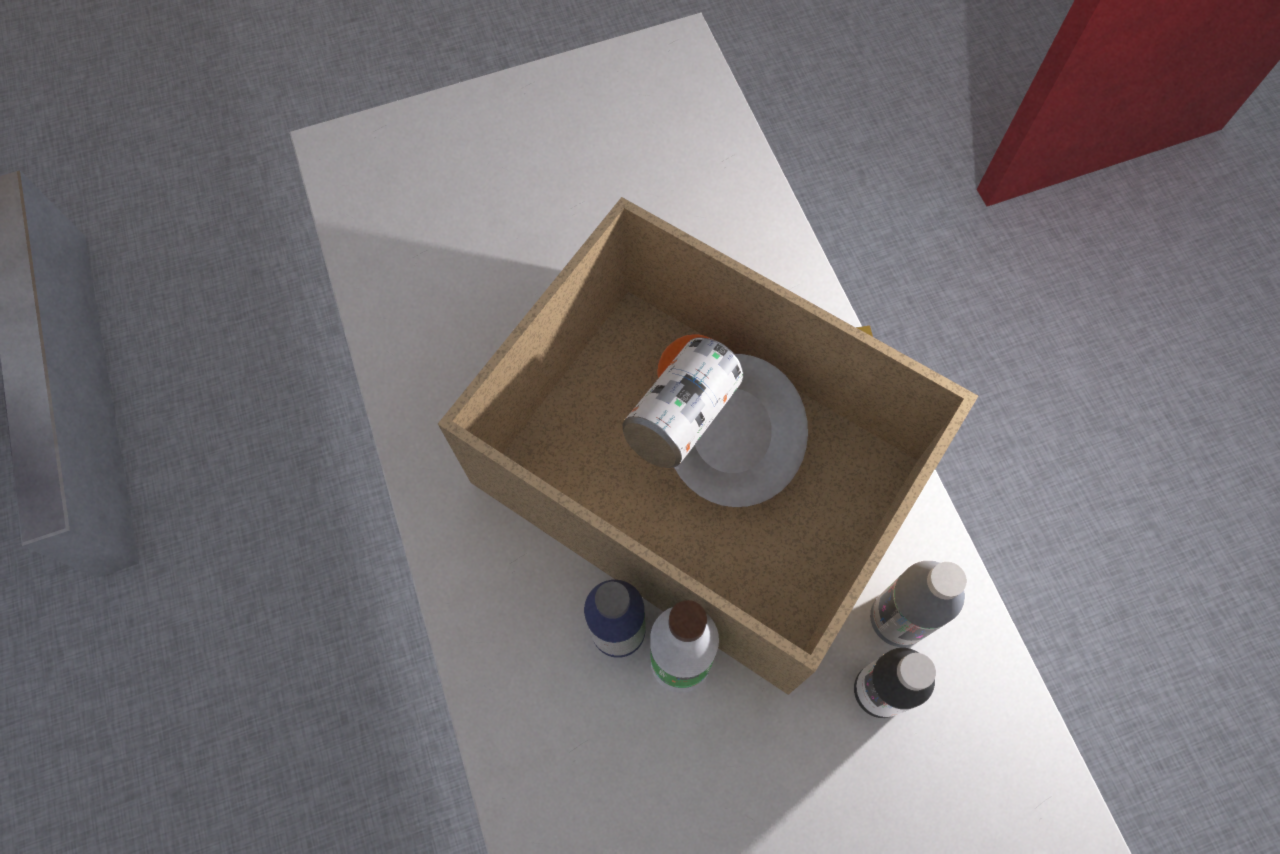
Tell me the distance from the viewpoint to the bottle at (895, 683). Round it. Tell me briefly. The depth of the bottle at (895, 683) is 83 cm.
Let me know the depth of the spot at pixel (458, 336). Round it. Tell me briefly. Along the camera's viewing axis, the spot at pixel (458, 336) is 110 cm out.
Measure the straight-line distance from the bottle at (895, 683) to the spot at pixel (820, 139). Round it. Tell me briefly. From the bottle at (895, 683) to the spot at pixel (820, 139) it is 159 cm.
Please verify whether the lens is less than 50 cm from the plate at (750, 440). no
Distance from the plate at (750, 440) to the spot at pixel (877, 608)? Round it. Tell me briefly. The spot at pixel (877, 608) and the plate at (750, 440) sit about 21 cm from each other.
